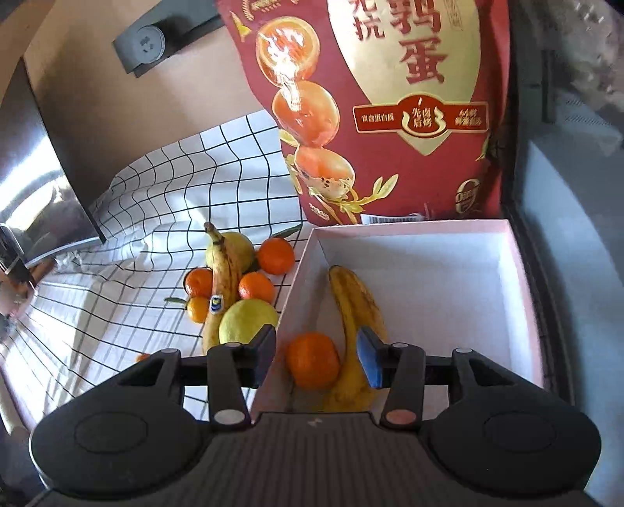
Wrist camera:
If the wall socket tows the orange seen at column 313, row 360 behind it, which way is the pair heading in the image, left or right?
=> Left.
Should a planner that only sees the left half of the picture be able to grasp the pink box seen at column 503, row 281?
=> No.
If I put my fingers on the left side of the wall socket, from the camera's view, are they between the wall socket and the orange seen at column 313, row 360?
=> No.
